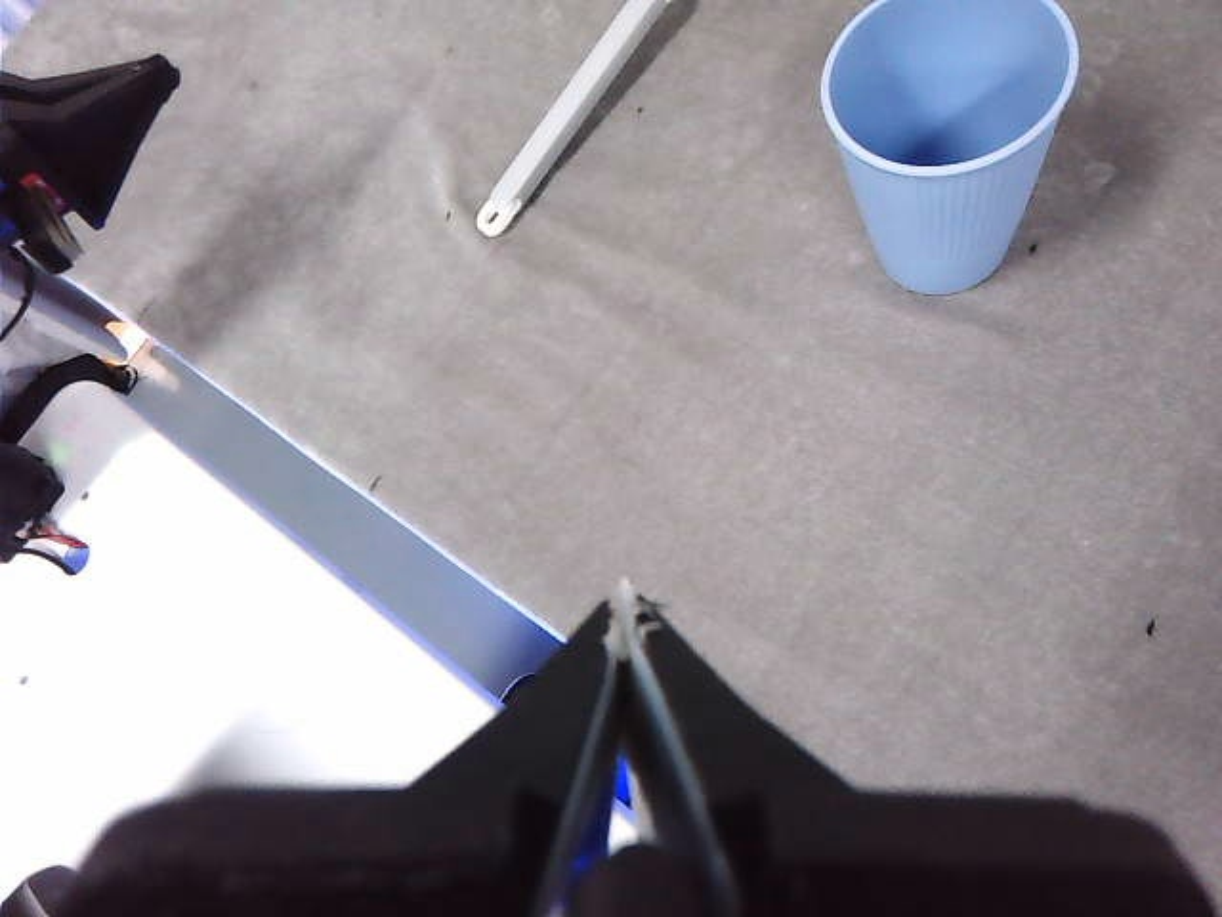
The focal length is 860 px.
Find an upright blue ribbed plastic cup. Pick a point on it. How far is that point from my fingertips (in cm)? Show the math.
Where the fingertips would meet: pixel (625, 622), depth ≈ 13.4 cm
Upright blue ribbed plastic cup: pixel (946, 144), depth ≈ 36.8 cm
Ahead = object depth − fingertip depth = 36.8 − 13.4 = 23.4 cm
Right of the fingertips ≈ 13.6 cm
Down from the fingertips ≈ -15.9 cm
Straight-line distance = √(ahead² + right² + down²) = √(23.4² + 13.6² + (-15.9)²) = 31.4 cm
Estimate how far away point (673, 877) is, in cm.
7.1
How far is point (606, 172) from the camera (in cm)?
46.6
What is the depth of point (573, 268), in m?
0.452
